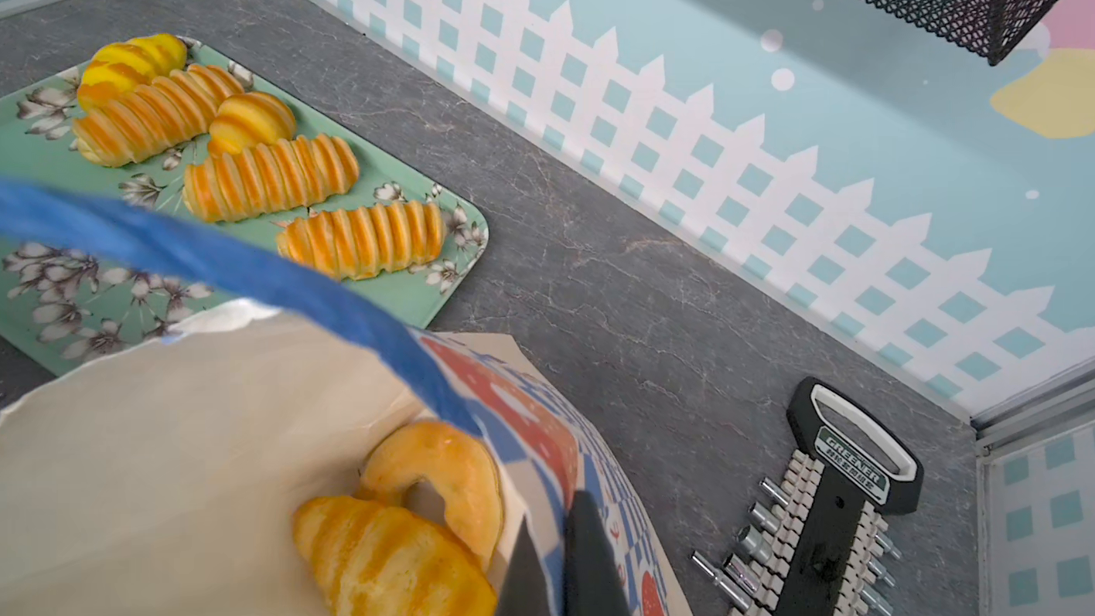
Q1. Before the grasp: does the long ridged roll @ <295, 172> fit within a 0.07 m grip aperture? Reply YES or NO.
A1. YES

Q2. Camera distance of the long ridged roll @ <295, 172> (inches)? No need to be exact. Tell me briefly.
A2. Measured from the camera, the long ridged roll @ <295, 172> is 19 in away.

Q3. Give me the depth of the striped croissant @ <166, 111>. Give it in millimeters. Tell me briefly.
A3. The striped croissant @ <166, 111> has a depth from the camera of 494 mm.

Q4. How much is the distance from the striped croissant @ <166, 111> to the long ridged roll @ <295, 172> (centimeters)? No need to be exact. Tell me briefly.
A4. As the crow flies, the striped croissant @ <166, 111> to the long ridged roll @ <295, 172> is 14 cm.

